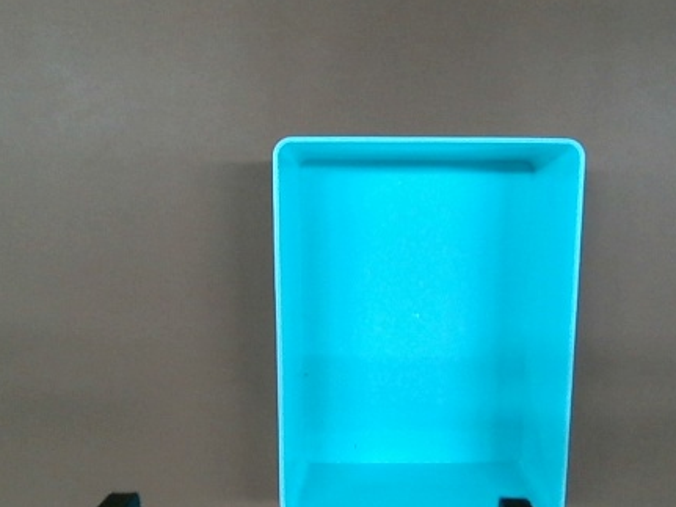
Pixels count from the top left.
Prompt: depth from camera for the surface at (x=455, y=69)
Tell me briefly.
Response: Looks like 55.6 centimetres.

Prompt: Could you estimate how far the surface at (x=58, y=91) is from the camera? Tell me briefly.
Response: Somewhere near 57.1 centimetres.

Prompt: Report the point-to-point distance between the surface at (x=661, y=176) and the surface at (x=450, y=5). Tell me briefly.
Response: roughly 25.1 centimetres

